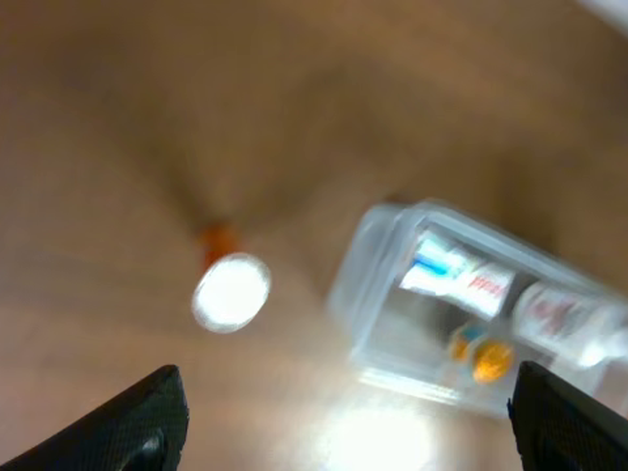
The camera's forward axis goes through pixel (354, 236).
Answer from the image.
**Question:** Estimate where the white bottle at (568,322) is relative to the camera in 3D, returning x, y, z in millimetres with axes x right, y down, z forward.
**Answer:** (203, 81, 397)

